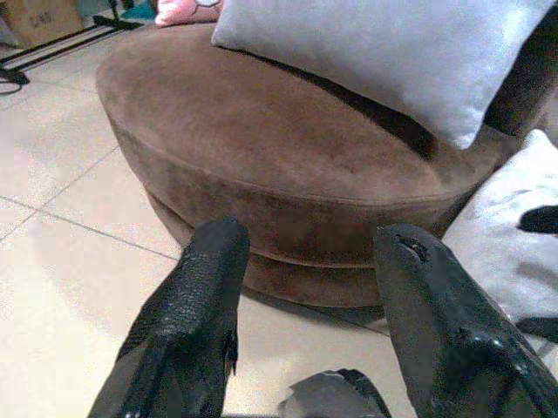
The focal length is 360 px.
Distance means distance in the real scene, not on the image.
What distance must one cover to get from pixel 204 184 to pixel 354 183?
0.652ft

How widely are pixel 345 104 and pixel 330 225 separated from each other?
0.161 meters

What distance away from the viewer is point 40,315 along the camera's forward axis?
0.697m

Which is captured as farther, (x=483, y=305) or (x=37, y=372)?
(x=37, y=372)

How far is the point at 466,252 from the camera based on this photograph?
368mm

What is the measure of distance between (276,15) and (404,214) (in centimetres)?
30.3

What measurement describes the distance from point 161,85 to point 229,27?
13.3 centimetres

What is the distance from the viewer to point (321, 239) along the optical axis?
483 mm

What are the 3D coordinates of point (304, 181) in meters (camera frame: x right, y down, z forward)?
(0.026, -0.033, 0.423)

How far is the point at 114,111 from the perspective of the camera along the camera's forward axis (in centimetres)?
54.9

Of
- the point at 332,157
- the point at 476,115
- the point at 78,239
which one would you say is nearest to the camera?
the point at 476,115

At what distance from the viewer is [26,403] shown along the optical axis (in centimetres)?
58.3

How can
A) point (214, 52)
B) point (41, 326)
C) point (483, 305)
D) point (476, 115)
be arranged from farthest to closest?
point (41, 326) → point (214, 52) → point (476, 115) → point (483, 305)

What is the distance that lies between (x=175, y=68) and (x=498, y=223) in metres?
0.481

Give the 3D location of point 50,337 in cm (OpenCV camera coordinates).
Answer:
(-44.0, 24.2, 66.4)

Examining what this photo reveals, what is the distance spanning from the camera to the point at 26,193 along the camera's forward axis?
946 millimetres

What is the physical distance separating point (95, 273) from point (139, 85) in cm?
44.3

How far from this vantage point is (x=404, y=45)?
35.9 cm

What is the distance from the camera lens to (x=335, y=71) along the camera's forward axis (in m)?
0.439

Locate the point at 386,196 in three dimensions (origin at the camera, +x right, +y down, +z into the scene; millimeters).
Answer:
(123, -15, 421)

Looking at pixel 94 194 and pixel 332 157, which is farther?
pixel 94 194

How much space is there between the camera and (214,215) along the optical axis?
52.1 cm

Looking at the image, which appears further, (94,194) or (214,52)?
(94,194)
